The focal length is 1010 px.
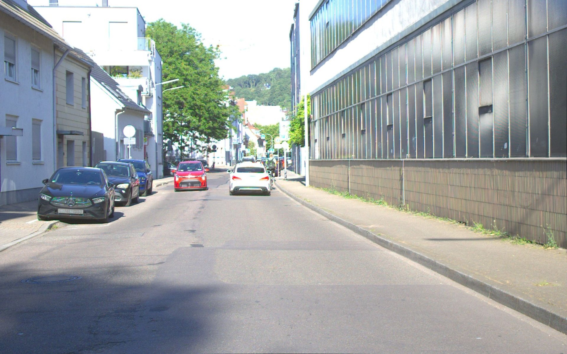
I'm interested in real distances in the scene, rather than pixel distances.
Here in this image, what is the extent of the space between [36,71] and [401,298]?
2731 cm

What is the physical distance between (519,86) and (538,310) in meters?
8.33

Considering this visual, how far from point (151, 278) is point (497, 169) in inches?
307

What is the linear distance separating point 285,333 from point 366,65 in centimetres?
2679

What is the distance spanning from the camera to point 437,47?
24068 mm

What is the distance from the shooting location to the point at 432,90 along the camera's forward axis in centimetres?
2446

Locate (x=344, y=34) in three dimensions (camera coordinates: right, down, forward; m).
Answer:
(2.58, -5.68, 41.48)

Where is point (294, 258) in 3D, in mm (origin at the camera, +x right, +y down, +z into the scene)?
(215, 1377, 16503)

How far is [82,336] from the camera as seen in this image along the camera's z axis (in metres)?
9.08

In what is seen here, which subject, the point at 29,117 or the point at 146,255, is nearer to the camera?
the point at 146,255

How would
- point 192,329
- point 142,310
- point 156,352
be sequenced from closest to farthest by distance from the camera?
1. point 156,352
2. point 192,329
3. point 142,310

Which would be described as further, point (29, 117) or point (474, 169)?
point (29, 117)

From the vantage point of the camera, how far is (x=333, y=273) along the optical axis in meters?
14.3

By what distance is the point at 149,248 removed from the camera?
722 inches

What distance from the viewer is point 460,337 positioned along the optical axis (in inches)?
349

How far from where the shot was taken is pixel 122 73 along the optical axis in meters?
73.6

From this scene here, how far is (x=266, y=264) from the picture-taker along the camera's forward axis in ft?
50.2

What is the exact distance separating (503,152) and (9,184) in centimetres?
1884

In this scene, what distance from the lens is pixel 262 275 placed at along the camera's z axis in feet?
45.9

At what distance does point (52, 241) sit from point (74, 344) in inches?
497

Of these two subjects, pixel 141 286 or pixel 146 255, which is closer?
pixel 141 286

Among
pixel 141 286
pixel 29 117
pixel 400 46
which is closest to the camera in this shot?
pixel 141 286

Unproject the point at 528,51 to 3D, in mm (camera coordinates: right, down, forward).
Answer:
(4149, -2039, 17012)
